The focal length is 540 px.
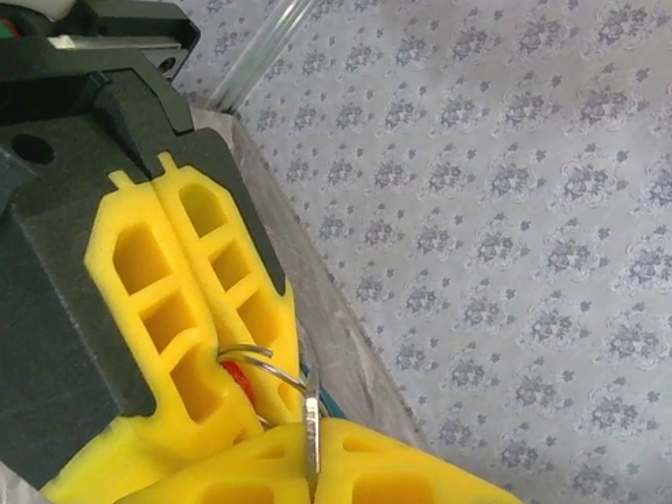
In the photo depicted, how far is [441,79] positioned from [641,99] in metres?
0.240

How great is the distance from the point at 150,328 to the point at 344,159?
75.0cm

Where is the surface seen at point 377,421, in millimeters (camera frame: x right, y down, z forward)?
(53, 221, 703)

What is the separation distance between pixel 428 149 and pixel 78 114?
0.682 m

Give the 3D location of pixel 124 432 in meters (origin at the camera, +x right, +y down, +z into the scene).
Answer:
(-0.032, 0.027, 0.078)

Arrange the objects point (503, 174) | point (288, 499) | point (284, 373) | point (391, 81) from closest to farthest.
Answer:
point (288, 499), point (284, 373), point (503, 174), point (391, 81)

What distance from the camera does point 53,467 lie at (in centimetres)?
8.9

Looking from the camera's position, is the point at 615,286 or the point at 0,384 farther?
the point at 615,286

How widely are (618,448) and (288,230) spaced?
514mm

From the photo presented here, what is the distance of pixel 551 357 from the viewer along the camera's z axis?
0.663m

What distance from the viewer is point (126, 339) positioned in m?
0.079

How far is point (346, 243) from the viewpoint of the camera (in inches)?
32.69

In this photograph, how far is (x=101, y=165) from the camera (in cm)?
8.6

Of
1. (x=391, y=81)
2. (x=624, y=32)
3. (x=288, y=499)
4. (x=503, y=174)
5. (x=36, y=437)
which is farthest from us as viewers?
(x=391, y=81)

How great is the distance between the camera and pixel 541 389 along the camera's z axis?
0.671 metres

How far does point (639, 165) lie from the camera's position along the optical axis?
60.1 centimetres

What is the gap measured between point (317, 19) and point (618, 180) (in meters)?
0.506

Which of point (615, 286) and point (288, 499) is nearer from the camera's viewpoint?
point (288, 499)

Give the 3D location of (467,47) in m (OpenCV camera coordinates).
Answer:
(0.172, -0.268, 0.704)

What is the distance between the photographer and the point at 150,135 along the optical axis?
0.315ft

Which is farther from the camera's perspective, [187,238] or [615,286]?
[615,286]

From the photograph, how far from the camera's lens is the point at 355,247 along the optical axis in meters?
0.819

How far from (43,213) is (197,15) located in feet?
2.625
